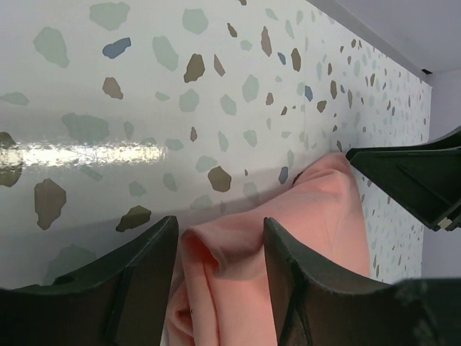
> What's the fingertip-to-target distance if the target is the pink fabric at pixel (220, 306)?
4.7 centimetres
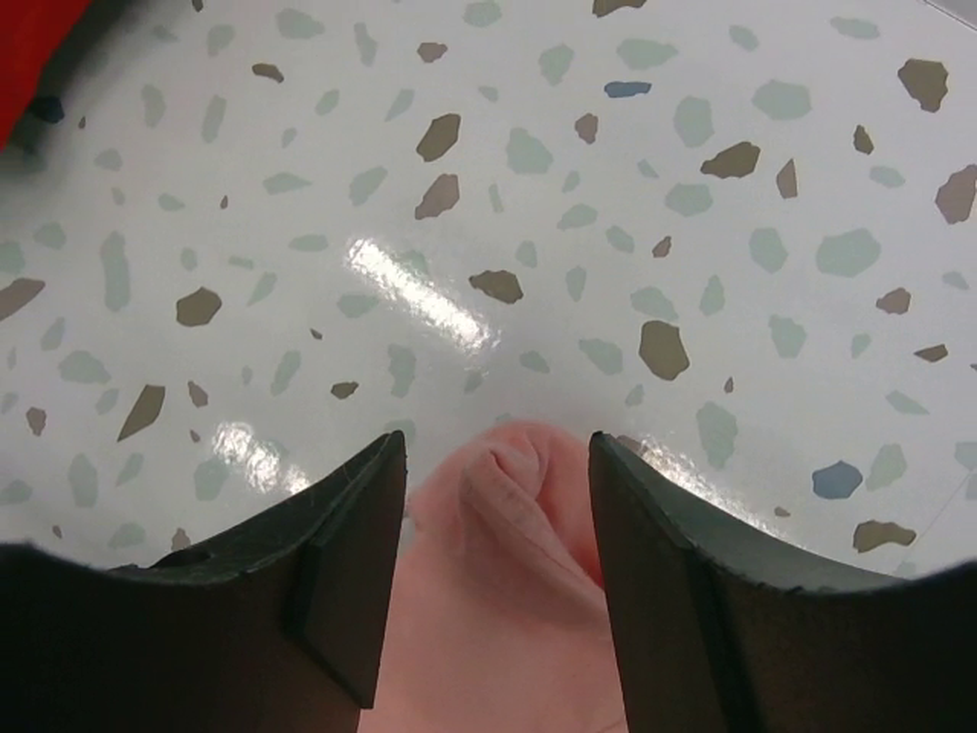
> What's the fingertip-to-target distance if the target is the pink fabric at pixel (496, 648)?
8.2 centimetres
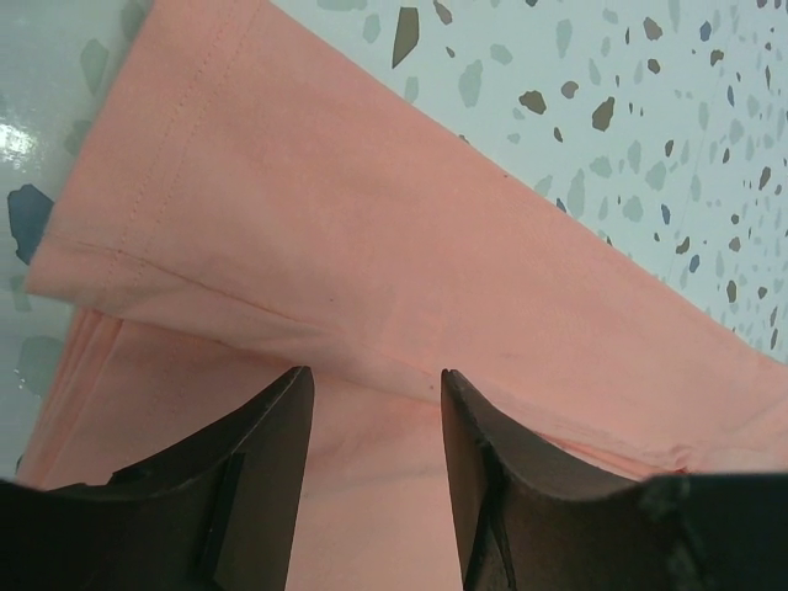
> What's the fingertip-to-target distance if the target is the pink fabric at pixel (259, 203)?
7.4 centimetres
